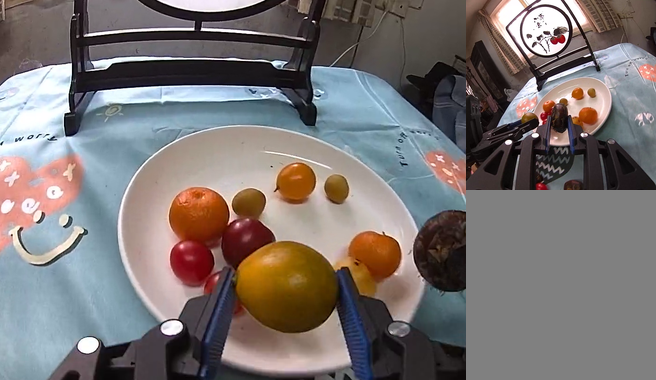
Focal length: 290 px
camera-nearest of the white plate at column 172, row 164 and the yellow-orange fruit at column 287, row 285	the yellow-orange fruit
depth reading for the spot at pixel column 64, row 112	0.37m
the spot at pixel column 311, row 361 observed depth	0.14m
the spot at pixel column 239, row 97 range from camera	0.45m
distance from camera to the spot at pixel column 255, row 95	0.46m
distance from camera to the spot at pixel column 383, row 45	1.01m
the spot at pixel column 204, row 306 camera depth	0.09m
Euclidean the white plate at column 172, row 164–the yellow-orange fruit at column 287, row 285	0.20m
